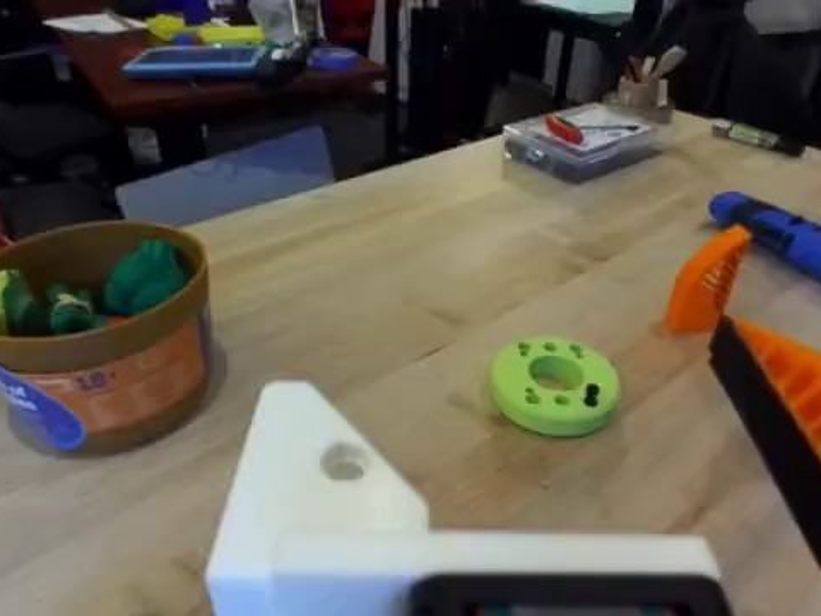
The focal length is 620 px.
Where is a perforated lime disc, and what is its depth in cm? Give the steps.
Pixel: (553, 377)
Edges: (491, 386), (620, 386)
Size in pixels = 620 − 491 = 129 px
True size ≈ 8.8 cm
Depth = focal length × true size ÷ size in pixels = 620 × 8.8 ÷ 129 = 42.3 cm
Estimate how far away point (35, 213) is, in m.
1.563
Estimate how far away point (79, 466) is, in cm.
37.8
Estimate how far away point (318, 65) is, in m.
1.618
